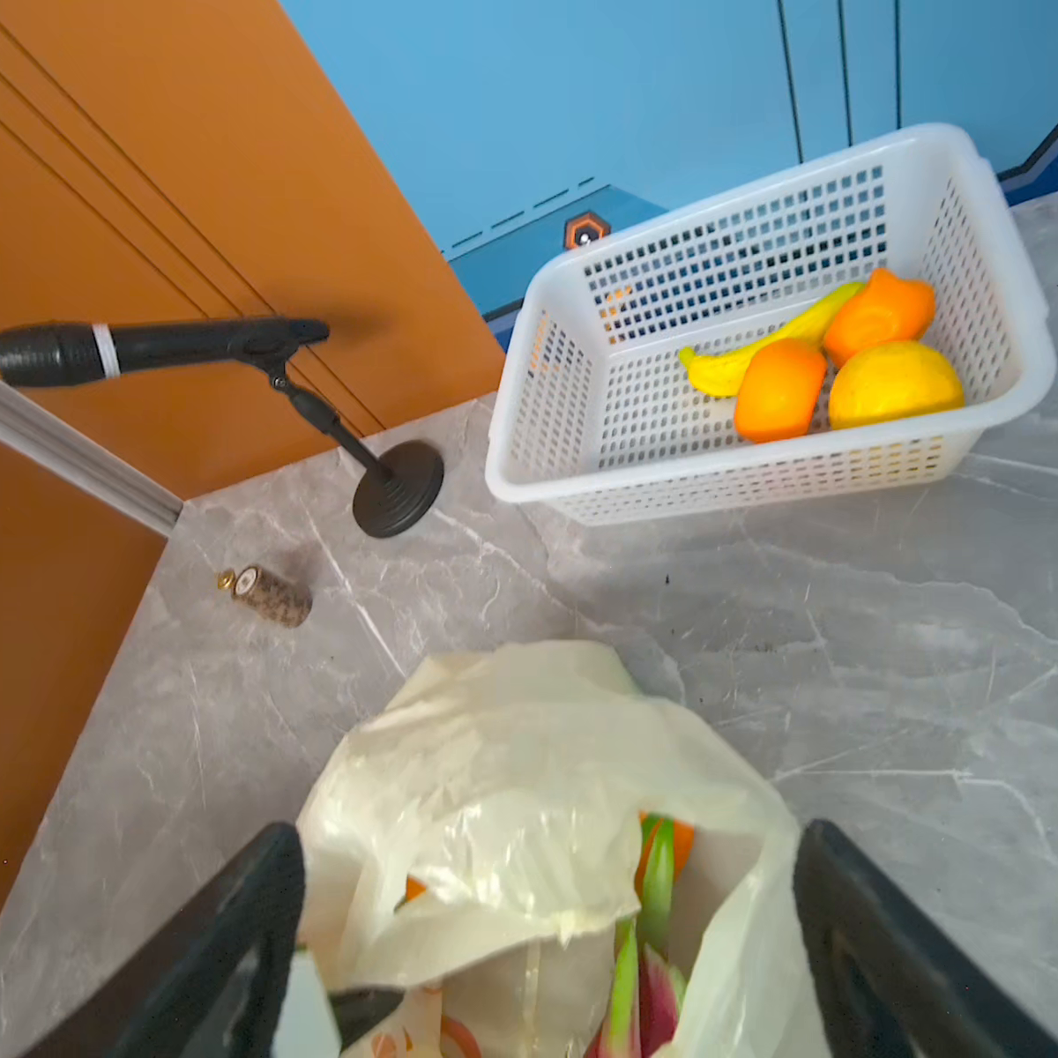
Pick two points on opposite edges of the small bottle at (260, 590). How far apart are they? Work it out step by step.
Actual size ~ 9.5 cm
Edge pixels: (221, 571), (308, 614)
Size in pixels = sqrt((308 - 221)**2 + (614 - 571)**2) = 97 px
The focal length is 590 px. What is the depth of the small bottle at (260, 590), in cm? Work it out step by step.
Distance = focal length * actual size / size in pixels = 590 * 9.5 / 97 = 57.8 cm
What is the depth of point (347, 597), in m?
0.62
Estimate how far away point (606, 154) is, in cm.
49.8
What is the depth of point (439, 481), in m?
0.64
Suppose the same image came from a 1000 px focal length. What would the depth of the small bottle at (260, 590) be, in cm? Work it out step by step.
Distance = focal length * actual size / size in pixels = 1000 * 9.5 / 97 = 97.9 cm
